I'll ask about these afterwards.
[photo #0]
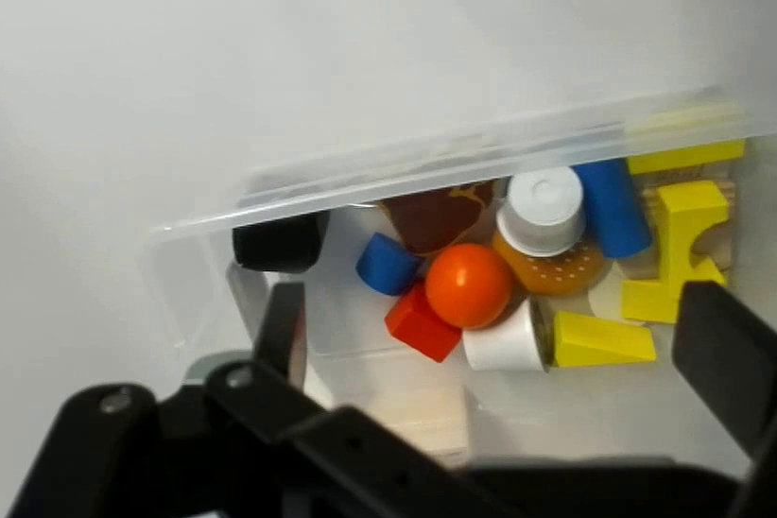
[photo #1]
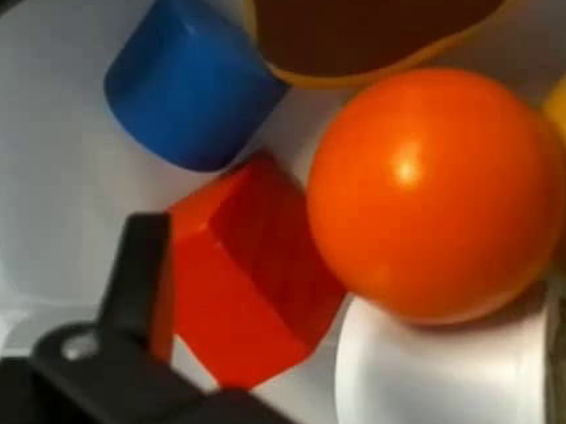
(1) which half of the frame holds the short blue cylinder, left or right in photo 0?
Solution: right
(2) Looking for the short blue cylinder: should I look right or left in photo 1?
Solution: left
